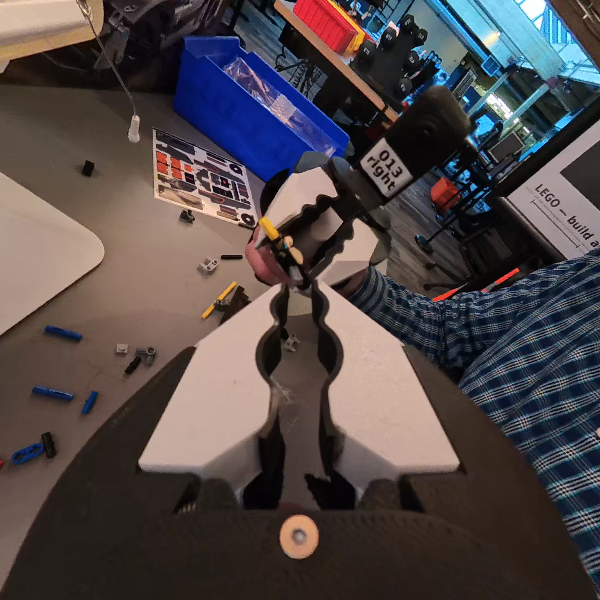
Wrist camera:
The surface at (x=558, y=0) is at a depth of 500.4 cm.
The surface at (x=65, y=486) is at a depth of 5.8 cm.
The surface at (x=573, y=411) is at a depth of 24.8 cm.
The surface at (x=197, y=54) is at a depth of 52.4 cm.
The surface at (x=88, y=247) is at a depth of 30.3 cm.
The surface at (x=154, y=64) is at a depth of 50.2 cm.
